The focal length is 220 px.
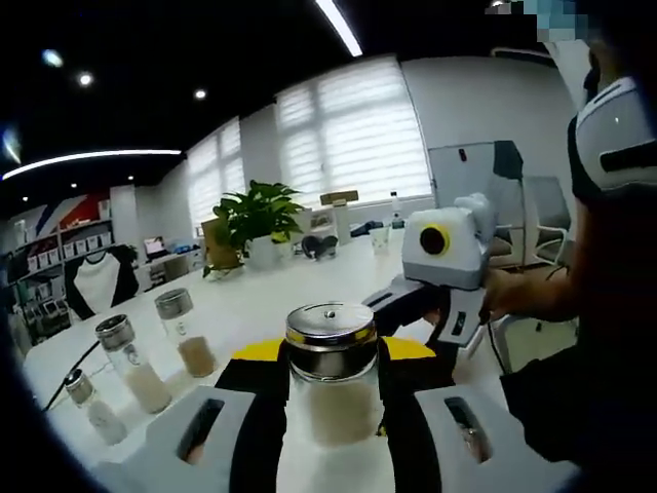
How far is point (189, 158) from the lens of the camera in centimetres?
324.9

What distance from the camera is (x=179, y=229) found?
12.157 feet

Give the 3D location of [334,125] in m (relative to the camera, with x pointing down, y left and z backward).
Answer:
(-1.371, 0.016, -2.238)

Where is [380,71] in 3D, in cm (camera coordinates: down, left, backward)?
(-200.7, -52.0, -187.6)

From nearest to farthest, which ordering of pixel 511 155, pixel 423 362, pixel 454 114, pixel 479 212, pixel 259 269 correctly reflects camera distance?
pixel 423 362, pixel 479 212, pixel 259 269, pixel 511 155, pixel 454 114

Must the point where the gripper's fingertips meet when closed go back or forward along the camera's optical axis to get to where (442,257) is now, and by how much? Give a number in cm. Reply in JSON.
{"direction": "forward", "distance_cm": 3.2}

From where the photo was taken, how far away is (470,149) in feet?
5.310

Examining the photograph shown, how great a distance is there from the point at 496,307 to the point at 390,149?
223.8 cm

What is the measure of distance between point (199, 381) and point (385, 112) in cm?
253.0

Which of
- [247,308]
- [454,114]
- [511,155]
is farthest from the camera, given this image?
[454,114]

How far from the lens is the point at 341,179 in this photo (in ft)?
7.730

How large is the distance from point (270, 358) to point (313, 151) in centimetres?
258.8

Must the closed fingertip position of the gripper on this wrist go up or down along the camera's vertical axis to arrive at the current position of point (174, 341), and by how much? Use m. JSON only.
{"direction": "down", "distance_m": 0.080}

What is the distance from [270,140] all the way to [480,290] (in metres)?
2.949

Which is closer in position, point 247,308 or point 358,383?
point 358,383

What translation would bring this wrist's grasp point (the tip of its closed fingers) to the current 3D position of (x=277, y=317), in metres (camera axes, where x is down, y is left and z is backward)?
(0.095, 0.112, -0.276)

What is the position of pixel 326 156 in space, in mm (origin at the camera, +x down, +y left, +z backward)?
(-1010, 99, -2348)

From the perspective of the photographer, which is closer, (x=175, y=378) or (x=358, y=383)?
(x=358, y=383)

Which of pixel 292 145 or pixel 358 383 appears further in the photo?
pixel 292 145

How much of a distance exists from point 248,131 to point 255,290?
9.374 feet

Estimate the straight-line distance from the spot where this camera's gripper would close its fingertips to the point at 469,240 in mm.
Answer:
117

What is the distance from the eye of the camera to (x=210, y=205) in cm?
320.3

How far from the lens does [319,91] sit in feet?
7.166

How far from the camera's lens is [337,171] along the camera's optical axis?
2351 mm

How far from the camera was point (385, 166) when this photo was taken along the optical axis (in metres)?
2.156

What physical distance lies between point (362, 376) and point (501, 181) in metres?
2.206

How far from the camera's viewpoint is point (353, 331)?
8.6 cm
